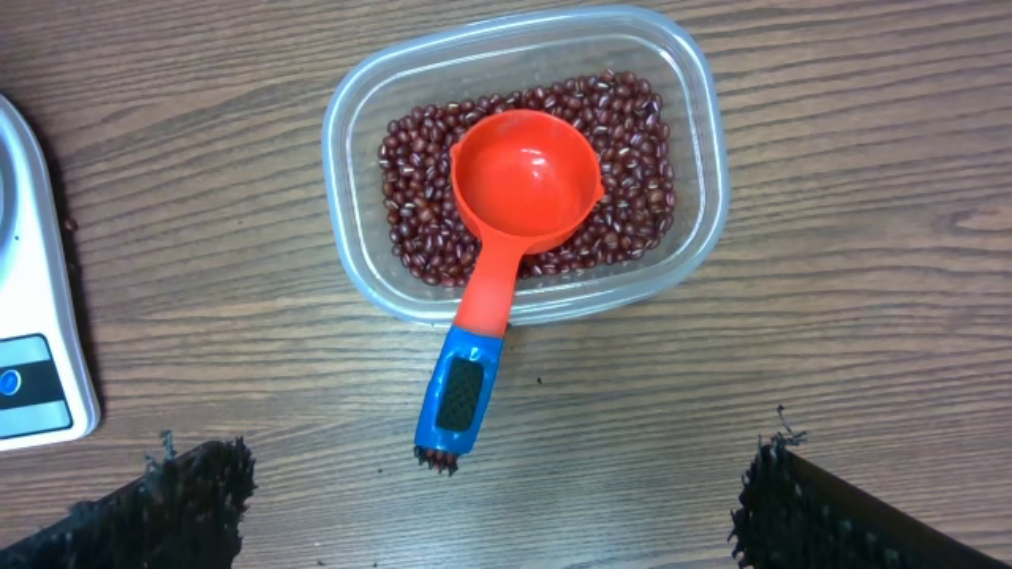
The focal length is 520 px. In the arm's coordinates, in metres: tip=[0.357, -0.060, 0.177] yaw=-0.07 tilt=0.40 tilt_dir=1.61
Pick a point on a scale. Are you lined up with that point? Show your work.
Scale: at (48, 392)
Spot straight below the gripper: (518, 334)
Error right in the picture ≈ -0.257 m
Error up in the picture ≈ -0.033 m
Picture right, in the arm's axes = (cos(yaw), sin(yaw)) = (cos(-0.07), sin(-0.07)) = (0.998, -0.070)
Picture up, in the arm's axes = (-sin(yaw), cos(yaw)) = (0.070, 0.998)
Move = error right × picture right + error up × picture up = -0.257 × (0.998, -0.070) + (-0.033) × (0.070, 0.998) = (-0.259, -0.015) m
New position = tip + move = (0.357, -0.060) + (-0.259, -0.015) = (0.098, -0.075) m
Length of the move = √((-0.259)² + (-0.015)²) = 0.259 m
Lined up (within 0.02 m)? 0.259 ≥ 0.02, so no
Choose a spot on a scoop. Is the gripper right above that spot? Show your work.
Scoop: at (525, 171)
Spot straight below the gripper: (518, 334)
Error right in the picture ≈ 0.003 m
Error up in the picture ≈ 0.081 m
Picture right, in the arm's axes = (cos(yaw), sin(yaw)) = (cos(-0.07), sin(-0.07)) = (0.998, -0.070)
Picture up, in the arm's axes = (-sin(yaw), cos(yaw)) = (0.070, 0.998)
Move = error right × picture right + error up × picture up = 0.003 × (0.998, -0.070) + 0.081 × (0.070, 0.998) = (0.009, 0.081) m
New position = tip + move = (0.357, -0.060) + (0.009, 0.081) = (0.366, 0.021) m
Length of the move = √(0.009² + 0.081²) = 0.081 m
Lined up (within 0.02 m)? 0.081 ≥ 0.02, so no
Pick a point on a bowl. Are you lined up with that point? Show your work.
Bowl: at (497, 56)
Spot straight below the gripper: (518, 334)
Error right in the picture ≈ -0.009 m
Error up in the picture ≈ 0.125 m
Picture right, in the arm's axes = (cos(yaw), sin(yaw)) = (cos(-0.07), sin(-0.07)) = (0.998, -0.070)
Picture up, in the arm's axes = (-sin(yaw), cos(yaw)) = (0.070, 0.998)
Move = error right × picture right + error up × picture up = -0.009 × (0.998, -0.070) + 0.125 × (0.070, 0.998) = (0.000, 0.125) m
New position = tip + move = (0.357, -0.060) + (0.000, 0.125) = (0.357, 0.065) m
Length of the move = √(0.000² + 0.125²) = 0.125 m
Lined up (within 0.02 m)? 0.125 ≥ 0.02, so no
